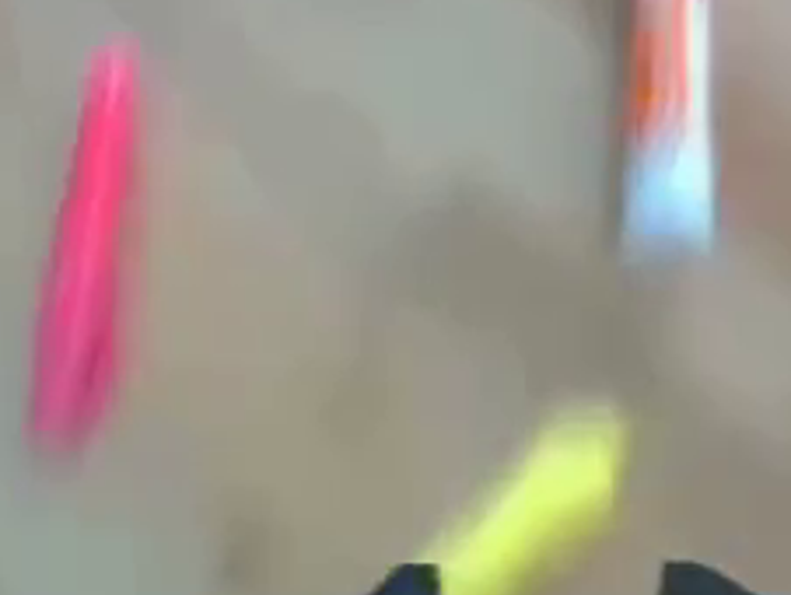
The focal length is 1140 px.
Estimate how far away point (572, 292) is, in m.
0.241
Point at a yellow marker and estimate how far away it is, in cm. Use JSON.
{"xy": [544, 512], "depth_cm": 22.1}
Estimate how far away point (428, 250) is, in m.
0.245
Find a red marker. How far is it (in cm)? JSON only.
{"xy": [75, 334], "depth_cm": 24.0}
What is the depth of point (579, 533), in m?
0.224
